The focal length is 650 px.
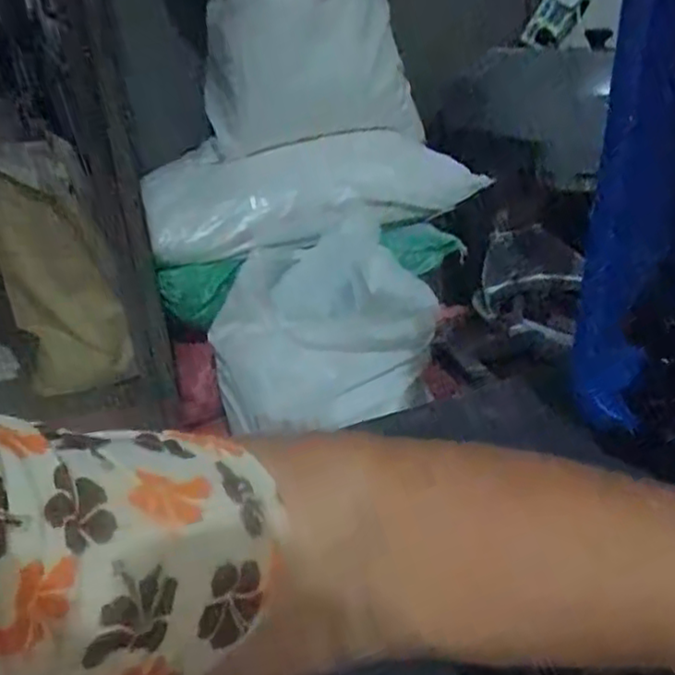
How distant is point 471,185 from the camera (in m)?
1.24

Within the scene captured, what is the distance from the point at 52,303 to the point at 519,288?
1.10 meters

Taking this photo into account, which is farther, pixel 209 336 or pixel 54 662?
pixel 209 336

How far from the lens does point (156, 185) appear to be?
116.7cm

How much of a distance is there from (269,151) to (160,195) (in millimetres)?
218

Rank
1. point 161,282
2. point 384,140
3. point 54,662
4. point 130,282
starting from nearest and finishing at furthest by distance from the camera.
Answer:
point 54,662, point 161,282, point 384,140, point 130,282

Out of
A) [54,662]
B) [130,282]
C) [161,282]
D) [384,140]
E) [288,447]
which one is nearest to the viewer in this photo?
[54,662]

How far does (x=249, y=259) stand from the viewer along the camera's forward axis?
115.6cm

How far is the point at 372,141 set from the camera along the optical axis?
1259 millimetres

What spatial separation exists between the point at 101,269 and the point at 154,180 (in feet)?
1.13

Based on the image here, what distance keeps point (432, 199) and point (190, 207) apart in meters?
0.44

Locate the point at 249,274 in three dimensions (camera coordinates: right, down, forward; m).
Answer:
(-0.151, -0.107, 1.132)

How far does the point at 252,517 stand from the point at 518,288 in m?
1.48

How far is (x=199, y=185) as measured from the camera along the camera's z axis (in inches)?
45.28

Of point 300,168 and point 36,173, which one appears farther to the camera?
point 36,173

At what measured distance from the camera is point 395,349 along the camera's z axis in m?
1.04

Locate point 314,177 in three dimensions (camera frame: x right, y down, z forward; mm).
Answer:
(-41, -284, 1185)

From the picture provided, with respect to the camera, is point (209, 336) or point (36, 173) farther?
point (36, 173)

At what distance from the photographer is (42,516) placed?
16.6 cm

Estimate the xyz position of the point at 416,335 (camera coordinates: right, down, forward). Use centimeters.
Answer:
(12.3, -0.2, 101.4)

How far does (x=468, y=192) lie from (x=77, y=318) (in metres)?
0.91

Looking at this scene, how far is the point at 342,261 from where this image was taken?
1.18 meters

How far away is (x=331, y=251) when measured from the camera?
1179mm
